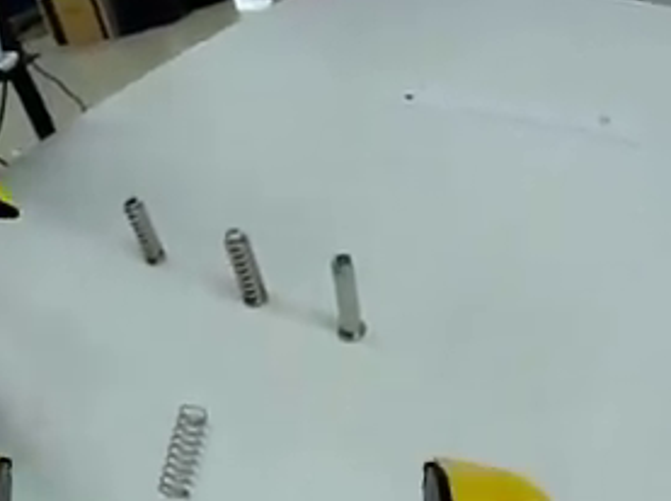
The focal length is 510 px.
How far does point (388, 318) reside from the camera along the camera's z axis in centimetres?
32.0

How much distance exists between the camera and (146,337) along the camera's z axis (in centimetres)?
33.0

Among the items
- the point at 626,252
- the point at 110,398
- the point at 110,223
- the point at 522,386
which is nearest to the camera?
the point at 522,386

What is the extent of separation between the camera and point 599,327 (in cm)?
28.7

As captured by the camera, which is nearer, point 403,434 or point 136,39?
point 403,434

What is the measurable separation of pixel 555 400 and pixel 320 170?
0.293m

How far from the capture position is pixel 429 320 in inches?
12.35

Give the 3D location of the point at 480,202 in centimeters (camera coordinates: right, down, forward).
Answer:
(11.7, -3.7, 39.7)

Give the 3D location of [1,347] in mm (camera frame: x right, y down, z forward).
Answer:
(-256, 79, 334)

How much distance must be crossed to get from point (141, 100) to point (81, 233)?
0.338 metres

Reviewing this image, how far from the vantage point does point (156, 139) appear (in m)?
0.582

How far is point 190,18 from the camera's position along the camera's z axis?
14.321 ft

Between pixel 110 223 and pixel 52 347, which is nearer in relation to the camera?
pixel 52 347

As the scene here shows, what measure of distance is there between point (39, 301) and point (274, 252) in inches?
7.95

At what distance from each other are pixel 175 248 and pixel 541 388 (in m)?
0.294

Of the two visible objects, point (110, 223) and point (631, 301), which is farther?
point (110, 223)

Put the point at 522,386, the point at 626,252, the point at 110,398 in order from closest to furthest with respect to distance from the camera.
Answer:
the point at 522,386 → the point at 110,398 → the point at 626,252

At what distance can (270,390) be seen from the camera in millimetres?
287

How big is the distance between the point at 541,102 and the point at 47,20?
5.563 m

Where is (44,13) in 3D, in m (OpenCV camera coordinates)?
(-2.886, -2.529, 4.298)

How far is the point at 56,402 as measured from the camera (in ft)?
0.952

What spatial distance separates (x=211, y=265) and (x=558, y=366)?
0.840 ft

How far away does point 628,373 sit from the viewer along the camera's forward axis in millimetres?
259
